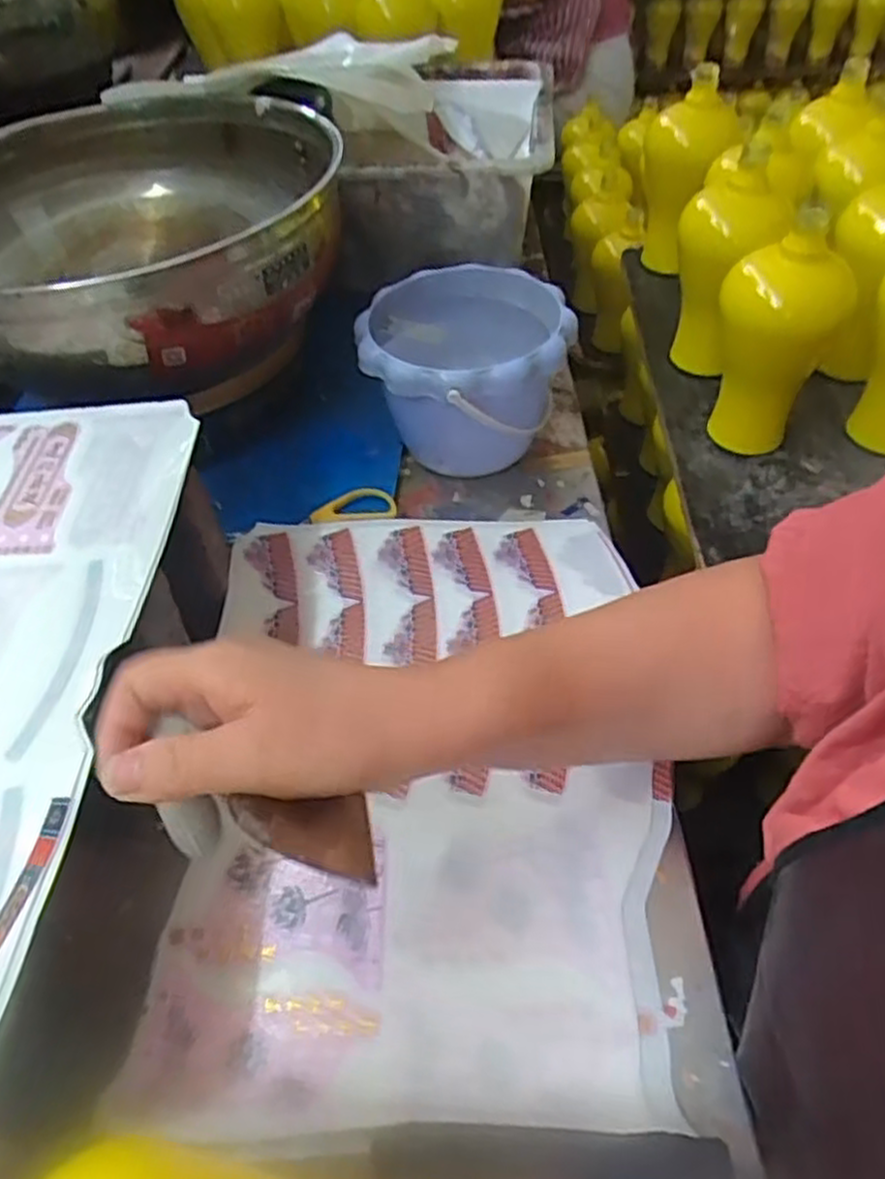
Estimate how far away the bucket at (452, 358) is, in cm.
59.8
